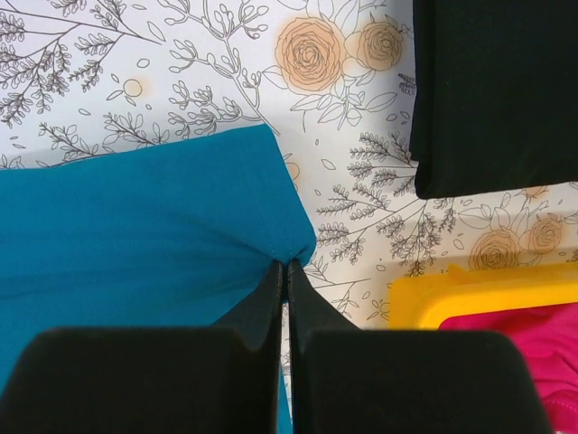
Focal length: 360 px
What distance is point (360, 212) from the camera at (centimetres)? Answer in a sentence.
In this image, the depth of point (360, 212) is roughly 22.1 cm.
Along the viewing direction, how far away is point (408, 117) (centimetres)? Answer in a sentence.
The range from the camera to point (408, 117) is 21.3 cm.
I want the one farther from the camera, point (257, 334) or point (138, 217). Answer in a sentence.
For point (257, 334) versus point (138, 217), the deeper object is point (138, 217).
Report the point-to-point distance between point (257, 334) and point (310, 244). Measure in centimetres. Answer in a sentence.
Measured point to point, point (257, 334) and point (310, 244) are 9.1 cm apart.
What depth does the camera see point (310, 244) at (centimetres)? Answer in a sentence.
Along the camera's viewing axis, point (310, 244) is 16.2 cm out.
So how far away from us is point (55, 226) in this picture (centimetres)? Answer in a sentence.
Measured from the camera, point (55, 226) is 17.6 cm away.
